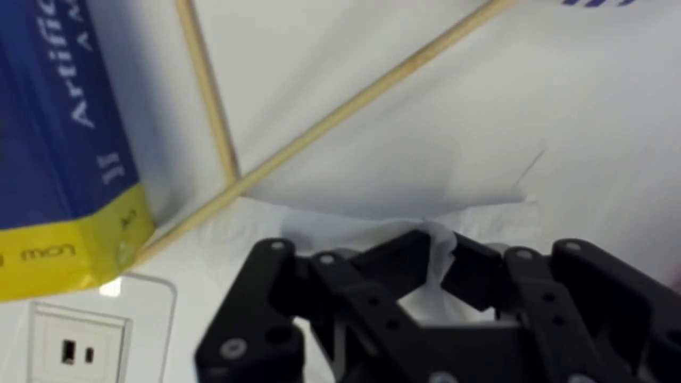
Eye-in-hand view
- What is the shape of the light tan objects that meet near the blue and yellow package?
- Long, thin and straight
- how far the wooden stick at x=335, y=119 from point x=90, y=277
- It comes to 105 mm.
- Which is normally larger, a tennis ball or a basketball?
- A basketball
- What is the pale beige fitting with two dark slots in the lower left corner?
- A power outlet
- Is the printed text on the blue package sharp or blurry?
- Blurry
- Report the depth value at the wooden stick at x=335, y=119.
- Roughly 163 mm.
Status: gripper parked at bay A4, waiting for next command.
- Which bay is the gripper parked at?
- A4
